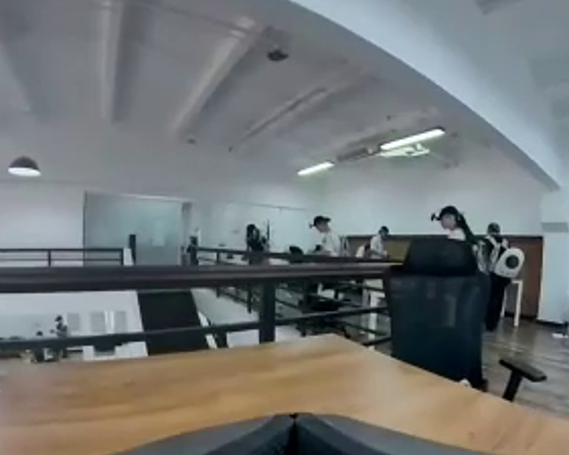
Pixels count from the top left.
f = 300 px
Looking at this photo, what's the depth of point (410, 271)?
About 4.3 feet
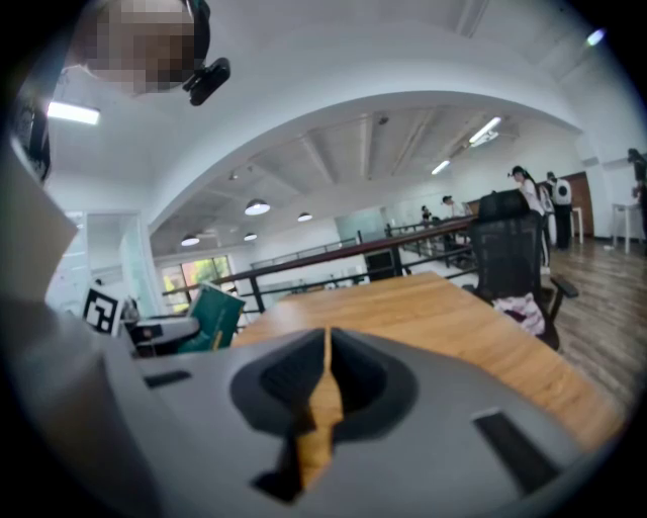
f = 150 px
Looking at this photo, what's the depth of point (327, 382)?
About 1.0 feet
